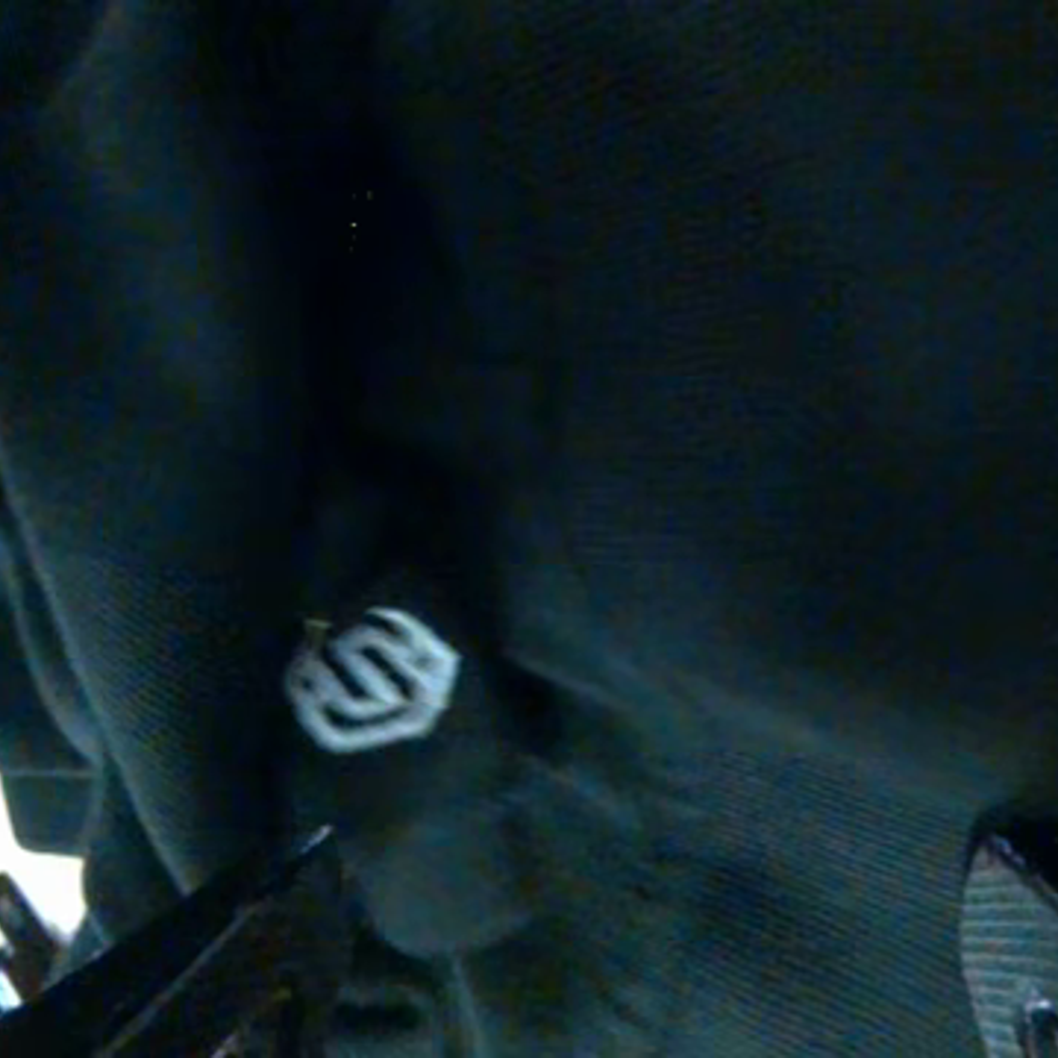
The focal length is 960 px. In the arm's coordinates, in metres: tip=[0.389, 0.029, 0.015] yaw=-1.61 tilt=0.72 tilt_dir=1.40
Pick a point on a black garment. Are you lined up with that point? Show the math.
Black garment: pixel (592, 327)
Where the gripper would land if lowered straight down: (751, 805)
Gap right in the picture ≈ -0.020 m
Gap up in the picture ≈ 0.051 m
Picture right, in the arm's axes = (cos(yaw), sin(yaw)) = (cos(-1.61), sin(-1.61)) = (-0.039, -0.999)
Picture up, in the arm's axes = (-sin(yaw), cos(yaw)) = (0.999, -0.039)
Move = gap right * picture right + gap up * picture up = -0.020 * (-0.039, -0.999) + 0.051 * (0.999, -0.039) = (0.052, 0.018) m
Goal = tip + move = (0.389, 0.029) + (0.052, 0.018) = (0.441, 0.047) m
Length of the move = sqrt(0.052^2 + 0.018^2) = 0.055 m
Lined up (within 0.02 m)? 0.055 >= 0.02, so no
